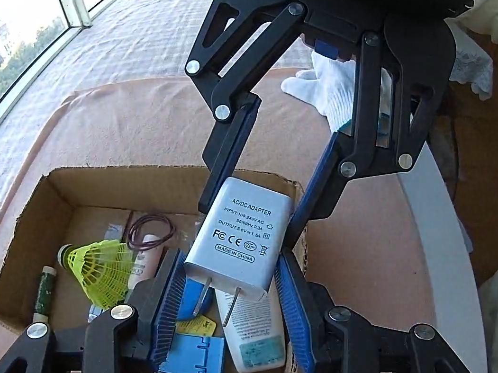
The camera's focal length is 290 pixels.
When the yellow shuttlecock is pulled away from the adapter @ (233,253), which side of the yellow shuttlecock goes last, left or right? right
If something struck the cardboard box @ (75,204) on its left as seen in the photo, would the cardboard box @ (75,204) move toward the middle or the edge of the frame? the middle
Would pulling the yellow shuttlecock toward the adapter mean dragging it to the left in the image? no
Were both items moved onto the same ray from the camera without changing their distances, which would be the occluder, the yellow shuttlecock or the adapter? the adapter
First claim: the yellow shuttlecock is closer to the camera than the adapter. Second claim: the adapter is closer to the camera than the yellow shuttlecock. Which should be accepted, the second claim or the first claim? the second claim
